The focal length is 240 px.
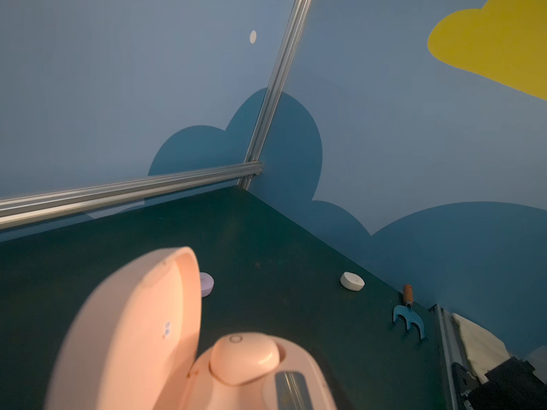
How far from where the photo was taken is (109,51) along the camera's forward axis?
1.206ft

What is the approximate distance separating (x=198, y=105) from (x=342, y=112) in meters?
0.404

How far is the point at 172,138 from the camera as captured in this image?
1.776 ft

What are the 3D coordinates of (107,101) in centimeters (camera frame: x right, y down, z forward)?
(-28.4, -16.4, 39.3)

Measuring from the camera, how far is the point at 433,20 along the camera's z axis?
60.7cm

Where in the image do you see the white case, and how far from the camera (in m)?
[351, 280], 0.605 m

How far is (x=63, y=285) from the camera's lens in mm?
312

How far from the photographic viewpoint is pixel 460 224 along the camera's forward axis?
2.163ft

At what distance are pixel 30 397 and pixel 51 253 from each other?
0.214m

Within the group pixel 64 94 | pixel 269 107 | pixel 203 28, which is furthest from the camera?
pixel 269 107

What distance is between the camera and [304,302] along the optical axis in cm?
50.1

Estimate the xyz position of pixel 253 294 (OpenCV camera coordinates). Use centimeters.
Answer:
(-4.1, 17.0, 45.7)

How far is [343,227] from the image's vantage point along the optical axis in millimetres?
792

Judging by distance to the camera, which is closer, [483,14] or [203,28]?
[203,28]

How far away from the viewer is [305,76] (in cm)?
74.5

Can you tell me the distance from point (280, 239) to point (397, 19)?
56.8 cm

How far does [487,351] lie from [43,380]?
2.927 feet

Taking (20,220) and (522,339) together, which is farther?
(522,339)
